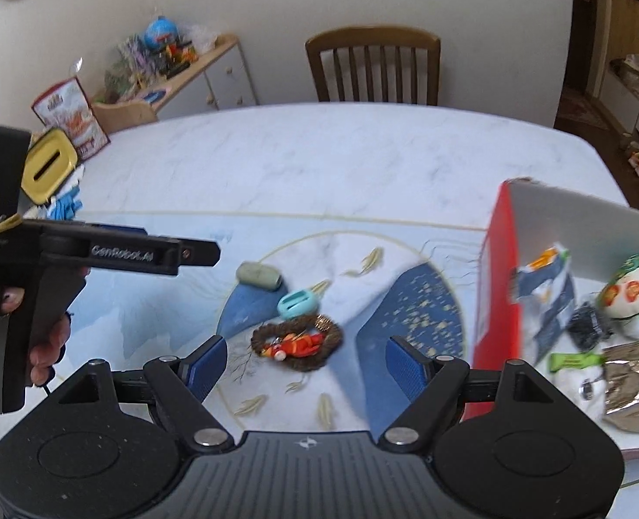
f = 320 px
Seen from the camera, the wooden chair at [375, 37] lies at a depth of 875 millimeters.
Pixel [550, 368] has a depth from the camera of 228 millimeters.
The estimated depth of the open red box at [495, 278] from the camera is 233 millimeters.
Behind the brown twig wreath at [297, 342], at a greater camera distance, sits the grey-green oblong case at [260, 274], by 58 millimeters.
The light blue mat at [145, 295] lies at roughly 363 millimeters from the camera.
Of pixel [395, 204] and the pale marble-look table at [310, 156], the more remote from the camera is the pale marble-look table at [310, 156].
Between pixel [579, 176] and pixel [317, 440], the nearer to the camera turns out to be pixel [317, 440].
